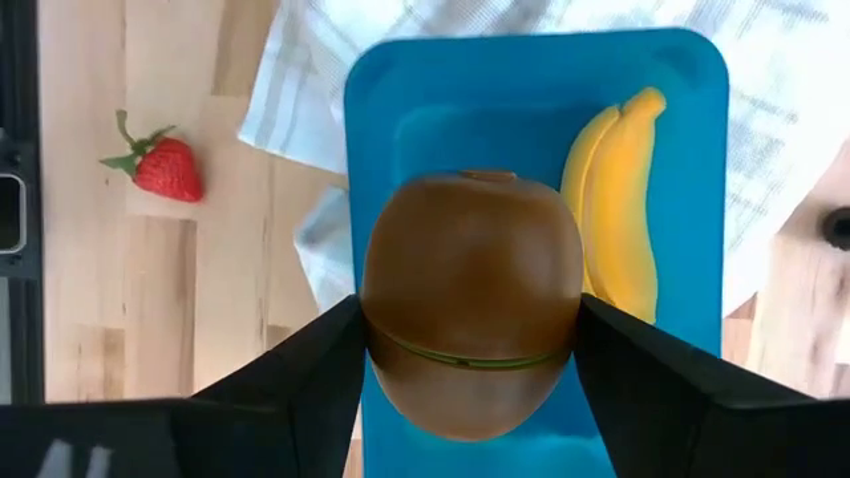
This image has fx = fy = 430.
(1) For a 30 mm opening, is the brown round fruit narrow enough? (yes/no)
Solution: No.
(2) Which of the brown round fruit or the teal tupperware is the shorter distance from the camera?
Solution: brown round fruit
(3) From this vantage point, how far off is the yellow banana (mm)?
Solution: 174
